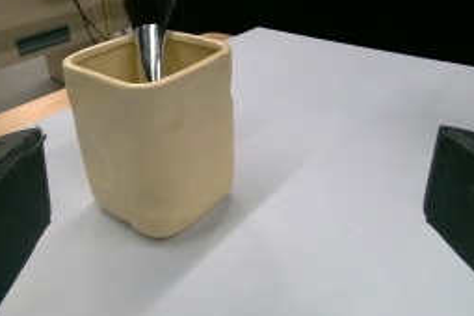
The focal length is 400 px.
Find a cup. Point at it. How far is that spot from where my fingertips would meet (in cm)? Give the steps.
Where the fingertips would meet: pixel (226, 144), depth ≈ 11.4 cm
Cup: pixel (155, 127), depth ≈ 20.8 cm
Forward = object depth − fingertip depth = 20.8 − 11.4 = 9.4 cm
Right of the fingertips ≈ -2.9 cm
Down from the fingertips ≈ -0.3 cm
Distance = √(forward² + right² + down²) = √(9.4² + (-2.9)² + (-0.3)²) = 9.8 cm
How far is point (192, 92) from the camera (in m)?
0.217
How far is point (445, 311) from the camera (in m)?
0.201
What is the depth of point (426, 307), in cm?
20.3
